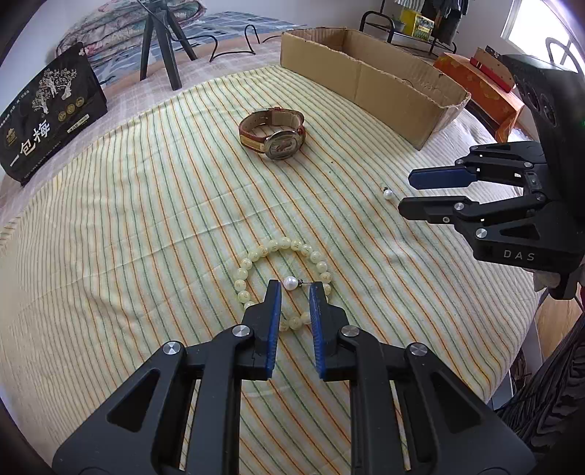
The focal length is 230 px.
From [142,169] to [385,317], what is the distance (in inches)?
9.40

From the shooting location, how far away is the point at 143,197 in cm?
16.0

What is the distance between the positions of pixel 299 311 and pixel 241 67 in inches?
14.09

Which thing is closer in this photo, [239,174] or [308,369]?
[308,369]

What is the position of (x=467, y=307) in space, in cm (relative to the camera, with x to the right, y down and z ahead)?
(14.3, 6.3, 13.6)

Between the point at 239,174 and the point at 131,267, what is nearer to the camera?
the point at 131,267

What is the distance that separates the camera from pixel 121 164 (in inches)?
6.91

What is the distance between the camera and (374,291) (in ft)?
0.462

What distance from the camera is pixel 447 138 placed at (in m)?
0.237

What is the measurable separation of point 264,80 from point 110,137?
8.67 inches

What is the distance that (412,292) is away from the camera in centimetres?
14.2

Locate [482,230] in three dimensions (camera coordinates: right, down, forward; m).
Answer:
(0.103, 0.000, 0.091)

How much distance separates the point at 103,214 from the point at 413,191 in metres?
0.284

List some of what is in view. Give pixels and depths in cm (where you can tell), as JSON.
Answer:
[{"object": "cream bead bracelet", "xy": [256, 255]}, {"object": "orange box", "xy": [478, 88]}, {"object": "pearl earring", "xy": [290, 283], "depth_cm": 13.6}]

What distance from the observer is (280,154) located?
7.34 inches

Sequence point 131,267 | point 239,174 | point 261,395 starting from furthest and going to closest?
point 239,174 > point 131,267 > point 261,395

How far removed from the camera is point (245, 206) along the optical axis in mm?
162

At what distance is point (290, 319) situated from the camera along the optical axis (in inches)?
5.02
